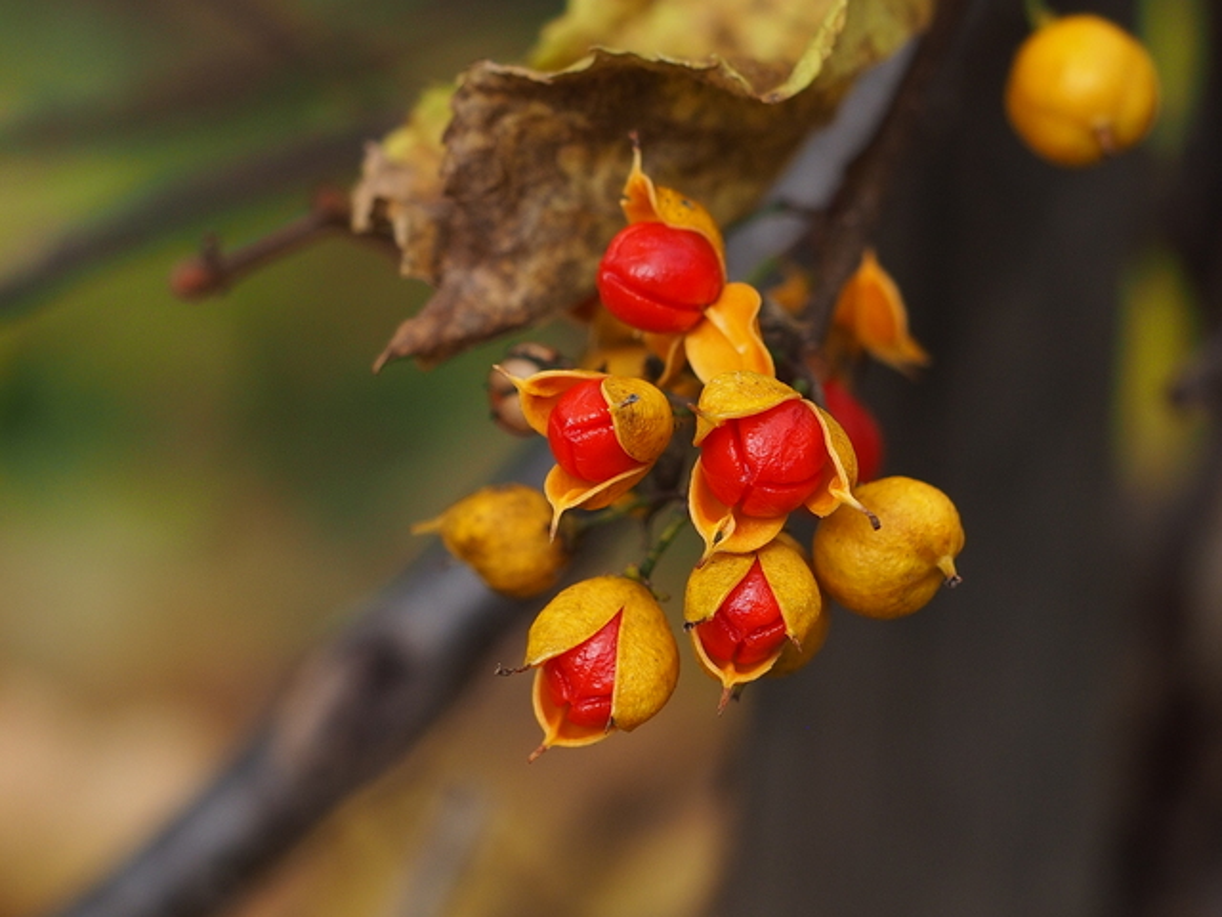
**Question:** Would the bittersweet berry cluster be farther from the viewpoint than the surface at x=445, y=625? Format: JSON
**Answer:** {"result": false}

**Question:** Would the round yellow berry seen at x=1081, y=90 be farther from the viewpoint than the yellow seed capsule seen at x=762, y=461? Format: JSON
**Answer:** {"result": true}

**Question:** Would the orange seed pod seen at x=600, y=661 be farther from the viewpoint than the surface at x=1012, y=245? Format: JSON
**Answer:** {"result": false}

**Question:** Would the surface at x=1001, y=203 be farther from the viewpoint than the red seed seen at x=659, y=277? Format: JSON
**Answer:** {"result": true}

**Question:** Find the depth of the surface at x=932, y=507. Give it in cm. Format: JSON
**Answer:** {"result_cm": 9.8}

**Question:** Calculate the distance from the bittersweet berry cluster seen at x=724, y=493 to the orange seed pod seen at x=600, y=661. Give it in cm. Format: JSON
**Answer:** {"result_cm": 1.0}

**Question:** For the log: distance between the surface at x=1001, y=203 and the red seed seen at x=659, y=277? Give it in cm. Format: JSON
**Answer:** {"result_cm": 7.6}

